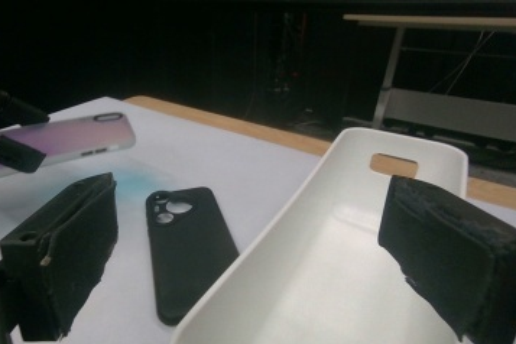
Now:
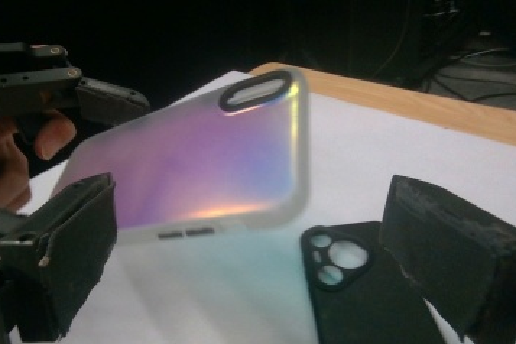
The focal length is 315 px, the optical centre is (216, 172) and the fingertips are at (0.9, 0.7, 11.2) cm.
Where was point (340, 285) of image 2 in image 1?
[169, 223]
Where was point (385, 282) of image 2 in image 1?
[200, 219]
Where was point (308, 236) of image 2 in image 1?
[153, 196]
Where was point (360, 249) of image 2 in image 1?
[188, 202]
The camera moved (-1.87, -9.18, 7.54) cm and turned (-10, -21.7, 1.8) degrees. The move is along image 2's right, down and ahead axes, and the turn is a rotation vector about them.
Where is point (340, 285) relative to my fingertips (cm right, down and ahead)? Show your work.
Same point in image 1: (169, 223)
Lens distortion: small
Without the rotation = (169, 223) rotated by (10, 21.7, -1.8) degrees = (291, 167)
Parallax in y = 167 - 285 = -118 px
Pixels from centre = 167 - 172 = -5 px
Depth = (focal length * move down - pixels from centre * move ahead) / parallax = (315 * (-9.18) - (-5) * 7.54) / (-118) = (-2891.7 - (-37.7)) / (-118) = -2854 / (-118) = 24.2 cm
Right of the camera = (x - centre x) * depth / focal length = (340 - 216) * 24.2 / 315 = 9.5 cm
Down from the camera = (y - centre y) * depth / focal length = (285 - 172) * 24.2 / 315 = 8.7 cm
Offset = (right, down, depth) - fingertips = (9.5, 8.7, 24.2) - (0.9, 0.7, 11.2) = (8.6, 8.0, 13.0) cm
Is that point where the fingertips would close? no
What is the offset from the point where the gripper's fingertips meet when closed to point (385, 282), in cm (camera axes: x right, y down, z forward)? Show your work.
Same point in image 1: (200, 219)
Lens distortion: small
Without the rotation = (200, 219) rotated by (10, 21.7, -1.8) degrees = (324, 163)
Parallax in y = 163 - 282 = -119 px
Pixels from centre = 163 - 172 = -9 px
Depth = (focal length * move down - pixels from centre * move ahead) / parallax = (315 * (-9.18) - (-9) * 7.54) / (-119) = (-2891.7 - (-67.86)) / (-119) = -2823.84 / (-119) = 23.7 cm
Right of the camera ~ 12.8 cm
Down from the camera ~ 8.4 cm
Offset = (right, down, depth) - fingertips = (12.8, 8.4, 23.7) - (0.9, 0.7, 11.2) = (11.9, 7.7, 12.5) cm
Is that point where the fingertips would close? no
